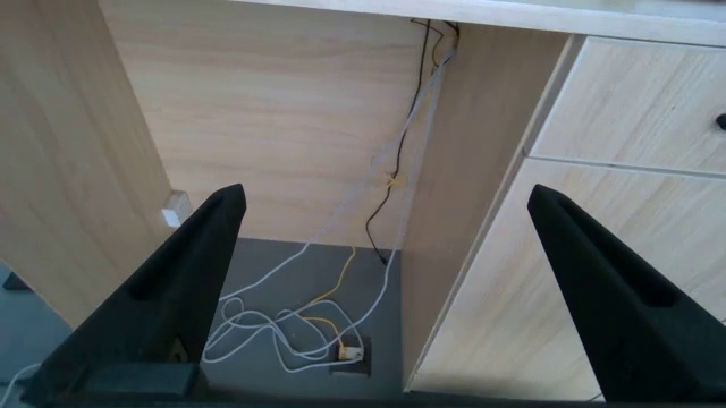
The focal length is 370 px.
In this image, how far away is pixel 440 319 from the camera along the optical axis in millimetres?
696

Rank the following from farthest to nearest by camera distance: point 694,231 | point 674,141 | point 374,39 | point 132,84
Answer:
1. point 132,84
2. point 374,39
3. point 694,231
4. point 674,141

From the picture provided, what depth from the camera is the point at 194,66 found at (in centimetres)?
85.8

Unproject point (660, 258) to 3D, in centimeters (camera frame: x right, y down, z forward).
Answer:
(38.8, 5.3, 50.7)

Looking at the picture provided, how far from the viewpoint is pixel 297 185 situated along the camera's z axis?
1098 millimetres

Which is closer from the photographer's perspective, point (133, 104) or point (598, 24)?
point (598, 24)

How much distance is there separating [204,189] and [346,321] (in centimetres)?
56.8

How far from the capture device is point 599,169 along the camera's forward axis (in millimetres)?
403

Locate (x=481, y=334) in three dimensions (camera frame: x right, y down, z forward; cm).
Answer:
(21.0, 21.0, 69.3)

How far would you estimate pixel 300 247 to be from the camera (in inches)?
49.59

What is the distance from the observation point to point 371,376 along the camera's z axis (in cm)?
103.0

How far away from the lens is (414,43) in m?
0.79

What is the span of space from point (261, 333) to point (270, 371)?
0.11 meters

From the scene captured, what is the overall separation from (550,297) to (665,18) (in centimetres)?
40.8

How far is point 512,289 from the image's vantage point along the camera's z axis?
1.901ft

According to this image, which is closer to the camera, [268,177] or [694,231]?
[694,231]

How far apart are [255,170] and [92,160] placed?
1.234 ft

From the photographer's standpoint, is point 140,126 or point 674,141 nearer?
point 674,141

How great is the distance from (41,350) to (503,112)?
126.9 cm

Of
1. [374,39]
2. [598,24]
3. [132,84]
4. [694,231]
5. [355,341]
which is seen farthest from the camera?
[355,341]

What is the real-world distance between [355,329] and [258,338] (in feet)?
0.89

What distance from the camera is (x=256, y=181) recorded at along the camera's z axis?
1.10 metres

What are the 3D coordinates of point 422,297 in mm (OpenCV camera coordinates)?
(132, 181, 872)
